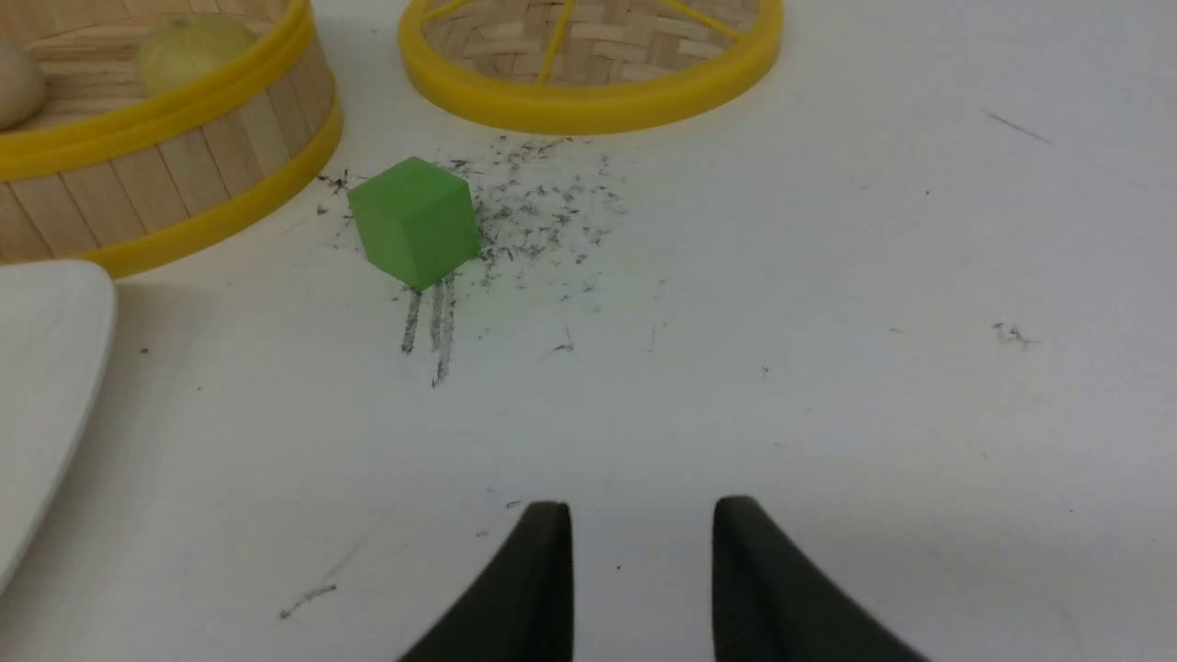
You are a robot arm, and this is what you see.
- If the green cube near 416,231 were nudged slightly to the left in the image, would the gap between it and the yellow bun near 190,51 in the photo shrink?
= yes
- If this photo were flipped horizontally, which side of the yellow bun near 190,51 would the green cube near 416,231 appear on, left or right?
= left
